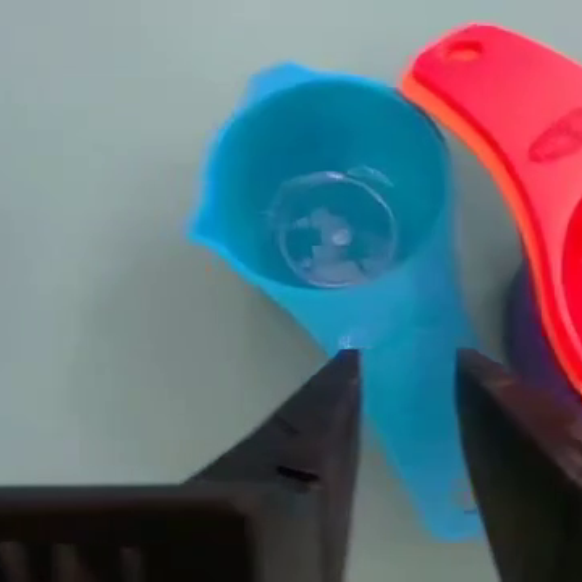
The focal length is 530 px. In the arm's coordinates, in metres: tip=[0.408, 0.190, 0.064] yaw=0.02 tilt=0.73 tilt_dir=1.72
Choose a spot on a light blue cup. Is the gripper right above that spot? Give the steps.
Light blue cup: at (325, 215)
Going straight down, the gripper lands at: (422, 400)
Error right in the image ≈ -0.031 m
Error up in the image ≈ 0.067 m
Image right, in the arm's axes = (cos(yaw), sin(yaw)) = (cos(0.02), sin(0.02)) = (1.000, 0.020)
Image up, in the arm's axes = (-sin(yaw), cos(yaw)) = (-0.020, 1.000)
Move = error right * image right + error up * image up = -0.031 * (1.000, 0.020) + 0.067 * (-0.020, 1.000) = (-0.032, 0.066) m
Goal = tip + move = (0.408, 0.190) + (-0.032, 0.066) = (0.376, 0.256) m
Distance to move = sqrt((-0.032)^2 + 0.066^2) = 0.073 m
Lined up (within 0.02 m)? 0.073 >= 0.02, so no
